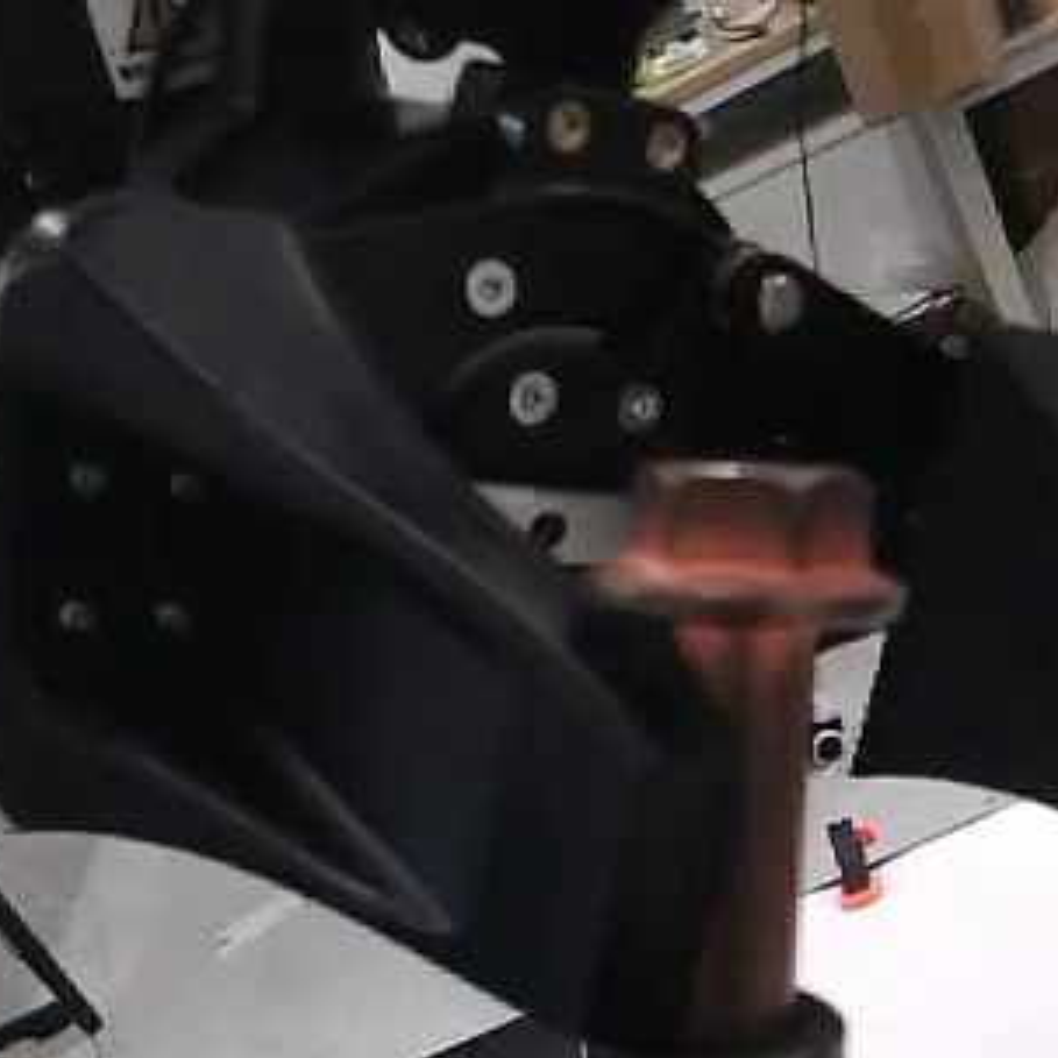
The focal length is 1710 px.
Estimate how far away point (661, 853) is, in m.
0.099
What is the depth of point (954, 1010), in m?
0.636
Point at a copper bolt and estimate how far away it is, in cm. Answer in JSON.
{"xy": [748, 556], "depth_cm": 9.9}
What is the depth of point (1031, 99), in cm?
290.5
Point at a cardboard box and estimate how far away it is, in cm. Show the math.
Location: (909, 54)
Endpoints: (839, 61), (1000, 61)
Size in pixels = 1000 − 839 = 161 px
Real size ≈ 20.7 cm
Depth = focal length × real size / size in pixels = 1710 × 20.7 / 161 = 219.9 cm
